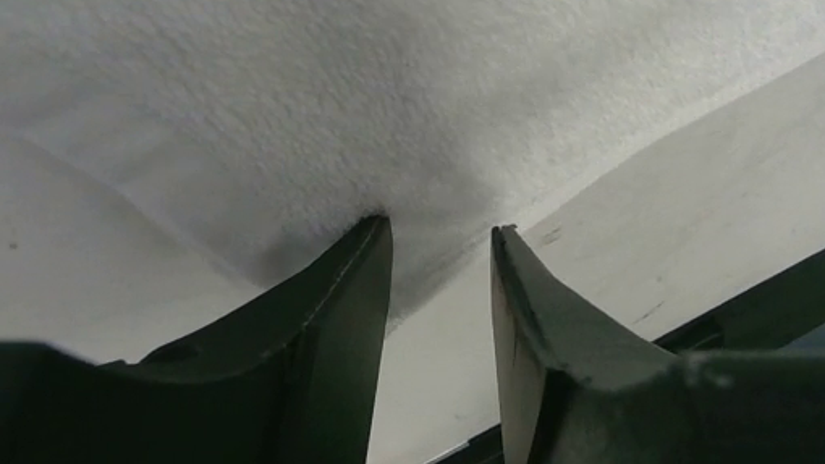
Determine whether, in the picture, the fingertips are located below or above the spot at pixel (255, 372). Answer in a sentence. The fingertips appear above the spot at pixel (255, 372) in the picture.
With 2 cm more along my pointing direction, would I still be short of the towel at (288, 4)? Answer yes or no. no
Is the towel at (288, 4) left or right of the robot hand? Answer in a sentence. The towel at (288, 4) lies to the gripper's left.
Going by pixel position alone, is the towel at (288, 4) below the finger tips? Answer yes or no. No.
